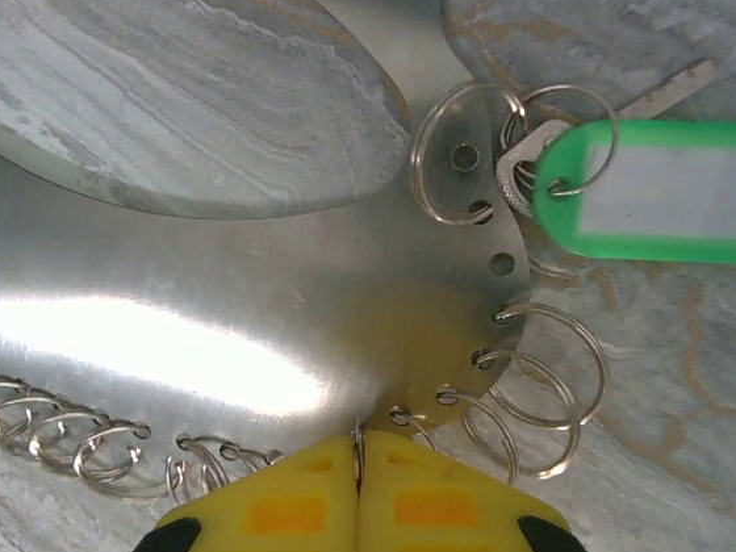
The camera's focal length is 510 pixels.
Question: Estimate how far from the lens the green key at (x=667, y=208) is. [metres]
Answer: Approx. 0.085 metres

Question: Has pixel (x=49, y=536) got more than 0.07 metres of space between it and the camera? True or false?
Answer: True

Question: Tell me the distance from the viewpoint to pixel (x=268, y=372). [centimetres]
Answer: Approx. 10.6 centimetres

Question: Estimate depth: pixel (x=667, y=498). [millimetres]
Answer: Approx. 99 millimetres

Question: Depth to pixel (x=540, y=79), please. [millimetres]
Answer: Approx. 84 millimetres

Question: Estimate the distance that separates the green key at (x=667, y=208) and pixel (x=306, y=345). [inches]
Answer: Approx. 2.7 inches

